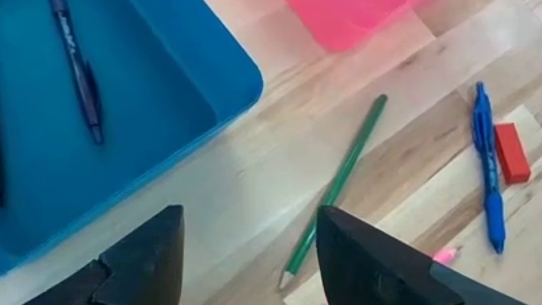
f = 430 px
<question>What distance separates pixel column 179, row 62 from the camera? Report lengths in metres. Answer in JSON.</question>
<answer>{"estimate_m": 0.308}</answer>
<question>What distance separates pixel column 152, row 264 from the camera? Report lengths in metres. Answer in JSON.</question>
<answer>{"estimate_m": 0.071}</answer>
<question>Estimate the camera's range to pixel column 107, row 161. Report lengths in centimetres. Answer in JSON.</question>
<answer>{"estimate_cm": 27.2}</answer>
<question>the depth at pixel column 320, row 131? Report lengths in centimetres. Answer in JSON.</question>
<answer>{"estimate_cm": 33.1}</answer>
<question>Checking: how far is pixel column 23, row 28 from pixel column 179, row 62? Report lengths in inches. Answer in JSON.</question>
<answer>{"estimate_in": 4.4}</answer>
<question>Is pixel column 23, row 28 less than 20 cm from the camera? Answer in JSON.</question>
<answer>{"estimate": false}</answer>
